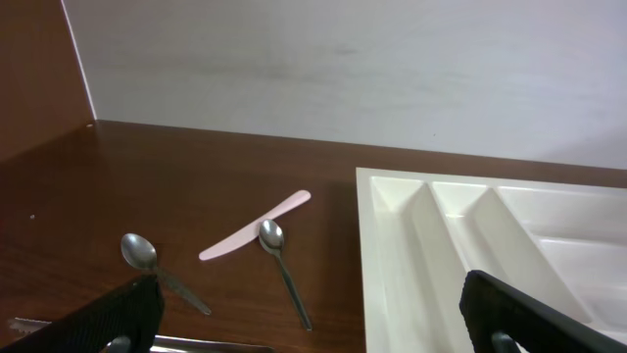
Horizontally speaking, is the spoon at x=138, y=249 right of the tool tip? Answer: No.
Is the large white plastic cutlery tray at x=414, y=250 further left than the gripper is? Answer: No.
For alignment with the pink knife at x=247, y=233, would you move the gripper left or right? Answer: Left.
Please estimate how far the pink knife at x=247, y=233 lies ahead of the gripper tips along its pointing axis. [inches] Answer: 9.2 in.
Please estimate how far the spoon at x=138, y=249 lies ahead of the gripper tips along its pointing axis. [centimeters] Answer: 18.4 cm.
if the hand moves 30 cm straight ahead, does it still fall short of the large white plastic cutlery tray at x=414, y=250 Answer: No.
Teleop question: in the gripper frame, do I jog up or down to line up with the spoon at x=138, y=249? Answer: Down.
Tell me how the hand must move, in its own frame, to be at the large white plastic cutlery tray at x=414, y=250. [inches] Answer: Right: 4.5 in; down: 6.5 in; forward: 8.7 in.
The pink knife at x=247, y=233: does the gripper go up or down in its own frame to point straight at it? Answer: Down.
